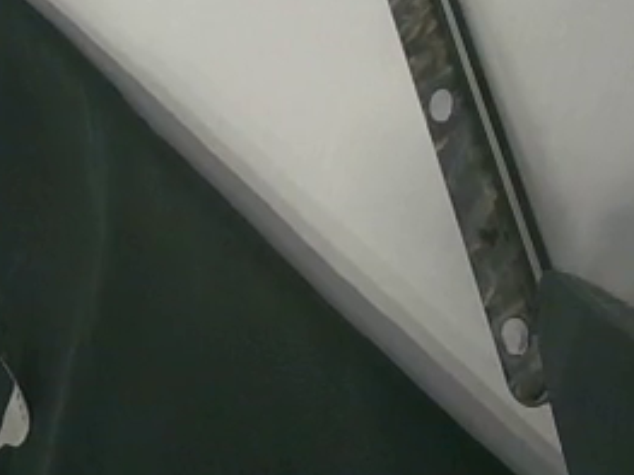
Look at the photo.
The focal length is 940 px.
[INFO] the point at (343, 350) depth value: 8.1 in.
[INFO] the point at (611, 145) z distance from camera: 6.0 in.
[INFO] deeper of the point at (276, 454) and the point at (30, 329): The point at (30, 329).
